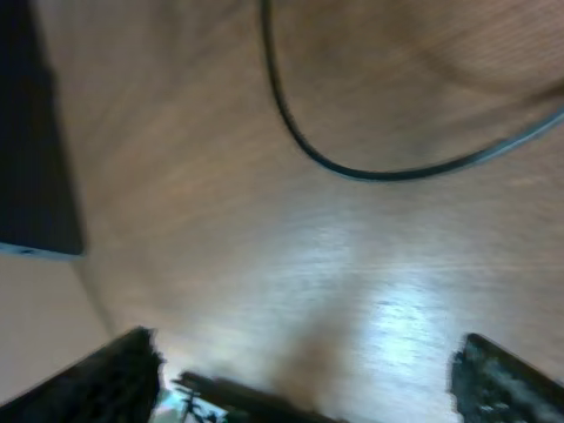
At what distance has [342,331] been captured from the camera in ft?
0.906

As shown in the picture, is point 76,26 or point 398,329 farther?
point 76,26

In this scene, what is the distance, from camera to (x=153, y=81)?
1.078 feet

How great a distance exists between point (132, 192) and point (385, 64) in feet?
1.205

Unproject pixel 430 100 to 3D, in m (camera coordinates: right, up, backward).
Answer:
(0.066, 0.049, -0.165)

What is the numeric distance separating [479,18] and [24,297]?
92.2 cm

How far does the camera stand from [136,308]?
2.127 feet

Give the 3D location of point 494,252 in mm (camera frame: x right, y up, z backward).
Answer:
(99, -19, -170)

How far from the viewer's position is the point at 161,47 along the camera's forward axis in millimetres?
300

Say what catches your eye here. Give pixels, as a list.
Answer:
- cable (366,175)

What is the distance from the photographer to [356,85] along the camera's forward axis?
0.621 feet

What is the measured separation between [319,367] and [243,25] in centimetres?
26.3

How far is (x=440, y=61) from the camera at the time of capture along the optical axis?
0.156 m

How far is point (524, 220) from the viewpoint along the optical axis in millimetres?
155

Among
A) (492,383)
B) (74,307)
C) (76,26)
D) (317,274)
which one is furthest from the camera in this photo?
(74,307)

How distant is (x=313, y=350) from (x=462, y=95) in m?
0.235

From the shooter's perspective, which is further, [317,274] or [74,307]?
[74,307]

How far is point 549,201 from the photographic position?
5.72 inches
